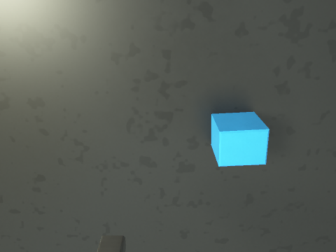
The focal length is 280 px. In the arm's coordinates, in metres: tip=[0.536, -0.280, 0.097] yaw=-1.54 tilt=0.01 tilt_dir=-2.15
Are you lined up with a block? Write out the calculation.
Block: pixel (239, 138)
Where the gripper would land: (214, 155)
Gap right in the image ≈ 0.007 m
Gap up in the image ≈ 0.026 m
Image right, in the arm's axes = (cos(yaw), sin(yaw)) = (cos(-1.54), sin(-1.54)) = (0.031, -1.000)
Image up, in the arm's axes = (-sin(yaw), cos(yaw)) = (1.000, 0.031)
Move = gap right × image right + gap up × image up = 0.007 × (0.031, -1.000) + 0.026 × (1.000, 0.031) = (0.026, -0.006) m
Target = tip + move = (0.536, -0.280) + (0.026, -0.006) = (0.562, -0.286) m
Length of the move = √(0.026² + (-0.006)²) = 0.027 m
Lined up (within 0.02 m)? 0.027 ≥ 0.02, so no
